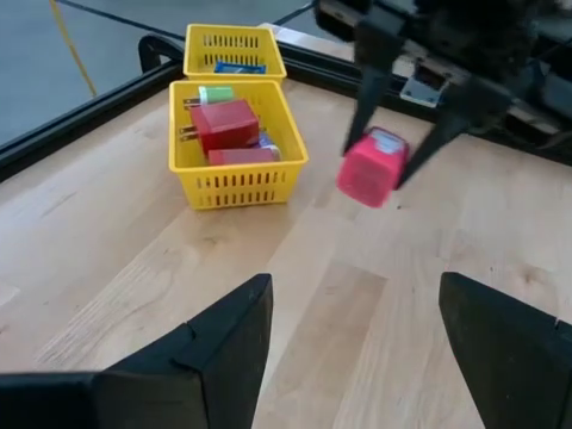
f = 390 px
gripper axis vs the two-compartment yellow bin at (x=246, y=184): inside 5 centimeters? (yes/no) -> no
how far do I still have to push forward to be even with the two-compartment yellow bin at (x=246, y=184)
Give it in centimeters. -> 21.9 centimeters
